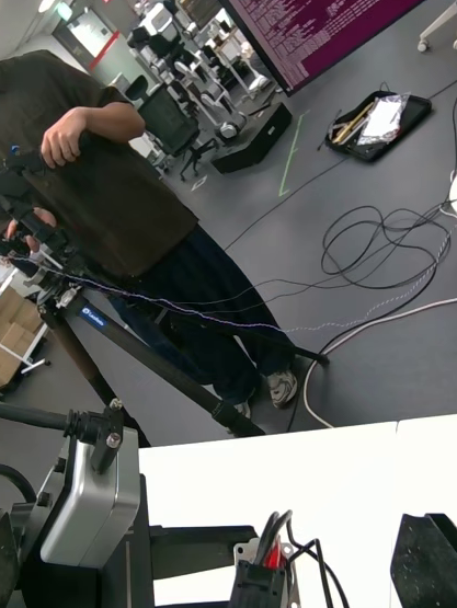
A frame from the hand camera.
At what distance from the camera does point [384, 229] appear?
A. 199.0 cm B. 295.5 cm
A
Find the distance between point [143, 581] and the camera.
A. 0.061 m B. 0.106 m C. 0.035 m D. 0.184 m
D
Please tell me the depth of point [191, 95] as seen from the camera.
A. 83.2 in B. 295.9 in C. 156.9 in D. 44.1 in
C
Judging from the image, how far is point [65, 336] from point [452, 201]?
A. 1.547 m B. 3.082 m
A
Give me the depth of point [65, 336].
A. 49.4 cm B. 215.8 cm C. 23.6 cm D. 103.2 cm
D
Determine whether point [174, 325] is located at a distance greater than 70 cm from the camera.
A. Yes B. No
A
